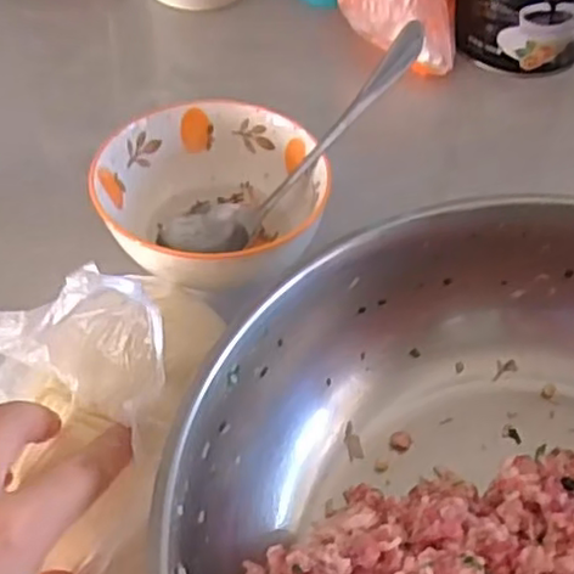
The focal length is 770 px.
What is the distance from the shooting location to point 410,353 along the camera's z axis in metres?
0.370

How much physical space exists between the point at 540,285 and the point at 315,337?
0.119 m

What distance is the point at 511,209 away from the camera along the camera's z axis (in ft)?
1.137

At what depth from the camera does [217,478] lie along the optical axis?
29.0 centimetres

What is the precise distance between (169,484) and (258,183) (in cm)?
22.1

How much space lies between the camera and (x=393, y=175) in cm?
49.5

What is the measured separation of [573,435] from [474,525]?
97mm

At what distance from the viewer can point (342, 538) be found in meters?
0.283

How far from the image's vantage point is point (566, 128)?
0.520 meters

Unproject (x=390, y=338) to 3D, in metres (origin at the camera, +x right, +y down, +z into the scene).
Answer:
(0.051, 0.026, 0.364)

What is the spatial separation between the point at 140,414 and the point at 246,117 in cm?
19.9

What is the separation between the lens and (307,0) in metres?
0.617

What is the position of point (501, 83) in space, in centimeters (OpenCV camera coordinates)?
(15.5, -14.3, 55.5)

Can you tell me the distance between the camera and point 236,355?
297 millimetres

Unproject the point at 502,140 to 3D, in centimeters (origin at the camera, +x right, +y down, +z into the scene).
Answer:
(14.8, -9.7, 52.2)

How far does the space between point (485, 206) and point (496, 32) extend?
0.786 ft

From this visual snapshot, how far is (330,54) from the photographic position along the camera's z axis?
58.6cm

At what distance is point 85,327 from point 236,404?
0.065 metres
